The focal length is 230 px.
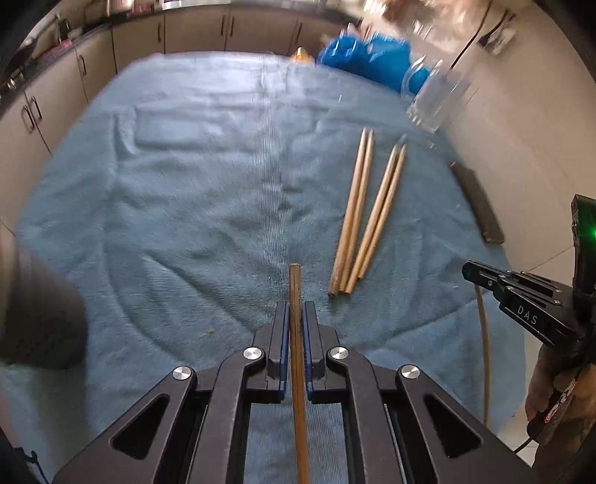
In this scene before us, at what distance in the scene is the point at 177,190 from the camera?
0.17 metres

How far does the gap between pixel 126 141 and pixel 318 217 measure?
22.9 cm

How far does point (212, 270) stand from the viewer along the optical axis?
155mm

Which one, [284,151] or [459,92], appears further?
[459,92]

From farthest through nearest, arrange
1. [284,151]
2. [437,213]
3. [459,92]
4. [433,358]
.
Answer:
[459,92], [437,213], [284,151], [433,358]

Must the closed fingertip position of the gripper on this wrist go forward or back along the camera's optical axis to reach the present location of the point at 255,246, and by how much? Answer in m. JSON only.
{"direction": "forward", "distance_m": 0.042}

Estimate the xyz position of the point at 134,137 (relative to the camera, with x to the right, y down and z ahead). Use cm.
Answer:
(-18.1, -12.5, 18.6)

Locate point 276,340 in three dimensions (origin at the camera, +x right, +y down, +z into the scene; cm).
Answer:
(-0.7, 3.5, 8.1)

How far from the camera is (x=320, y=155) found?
23.7cm

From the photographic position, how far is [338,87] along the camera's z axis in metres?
0.34

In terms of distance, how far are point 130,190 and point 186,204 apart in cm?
6.2

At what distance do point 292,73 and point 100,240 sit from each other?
39.8 cm

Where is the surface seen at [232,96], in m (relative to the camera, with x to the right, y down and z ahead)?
(-0.086, -0.208, 0.253)

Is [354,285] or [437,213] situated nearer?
[354,285]

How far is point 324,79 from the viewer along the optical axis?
34.6cm

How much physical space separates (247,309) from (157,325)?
6.6cm

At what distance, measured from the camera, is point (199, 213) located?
17.1 cm

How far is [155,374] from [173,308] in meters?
0.05

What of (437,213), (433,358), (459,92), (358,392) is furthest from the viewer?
(459,92)

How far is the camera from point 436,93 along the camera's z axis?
0.31 metres

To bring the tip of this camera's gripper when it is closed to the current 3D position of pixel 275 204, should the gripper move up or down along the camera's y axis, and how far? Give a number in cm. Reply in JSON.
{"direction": "up", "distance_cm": 7.3}

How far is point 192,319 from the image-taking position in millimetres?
137

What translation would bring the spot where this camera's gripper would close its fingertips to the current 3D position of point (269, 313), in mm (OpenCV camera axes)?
(-18, 10, 23)

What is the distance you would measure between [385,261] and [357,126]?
0.21m

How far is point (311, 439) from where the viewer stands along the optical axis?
0.12 meters

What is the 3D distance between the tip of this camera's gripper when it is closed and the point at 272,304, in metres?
0.03

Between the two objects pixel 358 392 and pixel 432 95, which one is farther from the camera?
pixel 432 95
